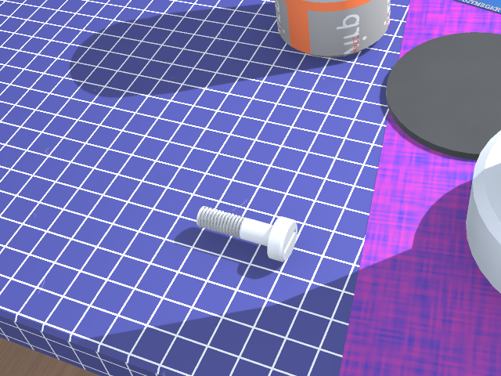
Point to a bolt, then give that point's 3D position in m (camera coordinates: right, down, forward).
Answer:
[253,230], at (0.001, 0.019, 0.318)

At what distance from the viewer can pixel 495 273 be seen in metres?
0.290

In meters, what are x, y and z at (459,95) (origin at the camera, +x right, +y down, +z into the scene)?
(0.106, -0.047, 0.371)

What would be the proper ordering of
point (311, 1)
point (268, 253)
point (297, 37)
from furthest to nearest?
point (297, 37)
point (311, 1)
point (268, 253)

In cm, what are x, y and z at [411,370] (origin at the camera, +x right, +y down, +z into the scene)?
(6.2, 7.0, 28.0)

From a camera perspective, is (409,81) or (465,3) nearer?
(409,81)

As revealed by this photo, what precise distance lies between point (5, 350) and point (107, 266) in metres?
0.856

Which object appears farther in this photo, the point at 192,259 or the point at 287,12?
the point at 287,12

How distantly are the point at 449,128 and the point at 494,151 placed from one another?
57 millimetres

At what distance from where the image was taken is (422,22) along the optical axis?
0.421m

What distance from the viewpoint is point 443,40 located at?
1.319ft

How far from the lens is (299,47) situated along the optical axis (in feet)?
1.335

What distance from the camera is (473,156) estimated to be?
346 millimetres

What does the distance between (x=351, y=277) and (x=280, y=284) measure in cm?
3.0

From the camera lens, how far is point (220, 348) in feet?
0.973

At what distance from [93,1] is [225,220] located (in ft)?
0.740

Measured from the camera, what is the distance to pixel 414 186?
1.117 ft

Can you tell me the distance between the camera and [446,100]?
370mm
